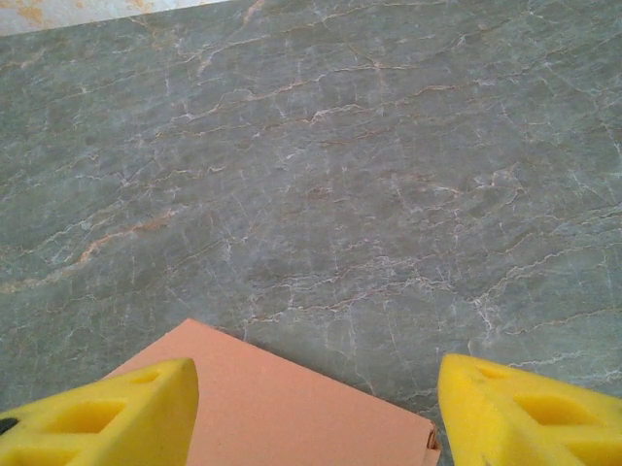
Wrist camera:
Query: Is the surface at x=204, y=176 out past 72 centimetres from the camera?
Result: no
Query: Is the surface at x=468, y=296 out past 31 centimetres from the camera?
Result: no
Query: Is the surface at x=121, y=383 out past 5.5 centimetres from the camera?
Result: yes
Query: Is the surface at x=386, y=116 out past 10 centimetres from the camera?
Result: yes
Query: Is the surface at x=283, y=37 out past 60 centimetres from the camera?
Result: no
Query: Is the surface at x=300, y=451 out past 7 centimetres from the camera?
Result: yes
